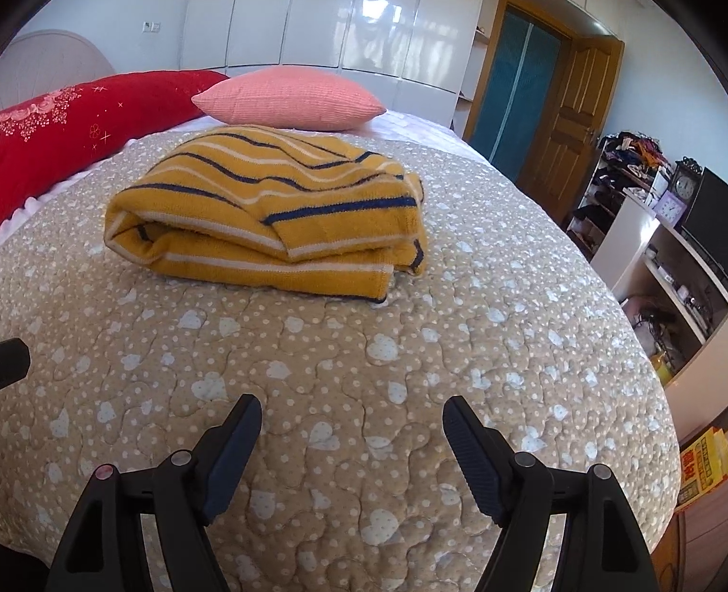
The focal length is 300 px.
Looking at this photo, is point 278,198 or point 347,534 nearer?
point 347,534

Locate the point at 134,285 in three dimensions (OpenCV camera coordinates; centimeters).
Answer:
(-15.8, -1.1, 15.8)

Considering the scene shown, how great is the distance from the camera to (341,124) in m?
0.553

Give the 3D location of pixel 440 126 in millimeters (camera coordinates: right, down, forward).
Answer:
(343, -765, 1129)

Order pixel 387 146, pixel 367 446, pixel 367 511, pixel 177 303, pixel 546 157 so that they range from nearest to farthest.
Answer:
pixel 367 511, pixel 367 446, pixel 177 303, pixel 387 146, pixel 546 157

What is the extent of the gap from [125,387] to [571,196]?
2.727m

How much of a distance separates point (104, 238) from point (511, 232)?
397mm

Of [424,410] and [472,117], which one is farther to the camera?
[472,117]

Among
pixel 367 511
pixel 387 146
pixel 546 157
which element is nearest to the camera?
pixel 367 511

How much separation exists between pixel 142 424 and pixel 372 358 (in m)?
0.123

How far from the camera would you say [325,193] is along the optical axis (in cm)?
16.5

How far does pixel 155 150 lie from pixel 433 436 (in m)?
0.597

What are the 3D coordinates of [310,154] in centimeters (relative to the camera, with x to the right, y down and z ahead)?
(-4.4, -12.0, 22.5)

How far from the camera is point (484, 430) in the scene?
8.4 centimetres

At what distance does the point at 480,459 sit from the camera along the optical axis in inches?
2.95

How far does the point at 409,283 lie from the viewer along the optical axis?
21.0 centimetres

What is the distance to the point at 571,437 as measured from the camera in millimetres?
132

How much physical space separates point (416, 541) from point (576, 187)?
2660 millimetres

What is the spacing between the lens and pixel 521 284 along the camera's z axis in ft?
0.792

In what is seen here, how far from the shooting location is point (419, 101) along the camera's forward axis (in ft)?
5.616

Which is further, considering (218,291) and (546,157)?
(546,157)

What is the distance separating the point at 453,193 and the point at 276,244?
30.9cm

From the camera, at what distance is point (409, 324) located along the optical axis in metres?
0.178
